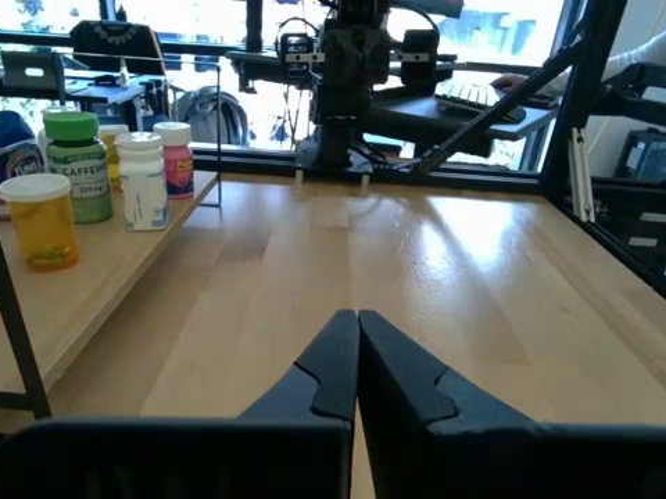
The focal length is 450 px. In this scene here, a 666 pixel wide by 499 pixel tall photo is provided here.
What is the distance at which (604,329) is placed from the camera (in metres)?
0.398

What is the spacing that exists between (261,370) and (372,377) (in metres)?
0.252

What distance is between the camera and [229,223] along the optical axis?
532 mm

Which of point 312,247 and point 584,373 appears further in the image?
point 312,247

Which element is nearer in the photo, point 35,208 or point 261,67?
point 35,208

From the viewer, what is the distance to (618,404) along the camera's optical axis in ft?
1.045

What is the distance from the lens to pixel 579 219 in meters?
0.628

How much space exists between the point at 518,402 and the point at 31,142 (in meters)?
0.478

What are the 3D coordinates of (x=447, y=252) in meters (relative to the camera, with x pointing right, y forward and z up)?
(0.127, 0.509, -0.004)

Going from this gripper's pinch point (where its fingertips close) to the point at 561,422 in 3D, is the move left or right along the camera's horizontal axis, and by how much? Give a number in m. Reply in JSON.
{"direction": "right", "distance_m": 0.144}

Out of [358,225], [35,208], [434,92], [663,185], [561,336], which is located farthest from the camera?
[434,92]

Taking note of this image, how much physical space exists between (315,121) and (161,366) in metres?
0.499

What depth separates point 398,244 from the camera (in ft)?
1.700

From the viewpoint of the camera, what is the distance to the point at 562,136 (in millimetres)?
686

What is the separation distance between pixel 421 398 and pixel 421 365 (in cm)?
1.1

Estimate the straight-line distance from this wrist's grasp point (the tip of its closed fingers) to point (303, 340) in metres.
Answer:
0.251

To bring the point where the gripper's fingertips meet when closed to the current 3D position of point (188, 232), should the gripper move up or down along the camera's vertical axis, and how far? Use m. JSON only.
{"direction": "up", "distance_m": 0.040}

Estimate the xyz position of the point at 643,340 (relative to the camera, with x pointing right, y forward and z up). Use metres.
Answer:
(0.263, 0.388, -0.077)

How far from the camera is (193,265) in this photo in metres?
0.440

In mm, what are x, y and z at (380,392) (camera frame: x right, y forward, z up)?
(8, 79, -25)

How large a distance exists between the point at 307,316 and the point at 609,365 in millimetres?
242

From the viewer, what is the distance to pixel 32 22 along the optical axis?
2803 mm

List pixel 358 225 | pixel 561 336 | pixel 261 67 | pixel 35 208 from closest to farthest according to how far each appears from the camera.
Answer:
1. pixel 35 208
2. pixel 561 336
3. pixel 358 225
4. pixel 261 67

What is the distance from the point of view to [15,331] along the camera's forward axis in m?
0.219

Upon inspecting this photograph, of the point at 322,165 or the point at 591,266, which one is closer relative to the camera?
the point at 591,266

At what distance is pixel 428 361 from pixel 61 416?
27.7cm

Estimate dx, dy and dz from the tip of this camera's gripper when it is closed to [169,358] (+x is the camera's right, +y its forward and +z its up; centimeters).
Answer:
(-12.5, 21.1, -5.9)
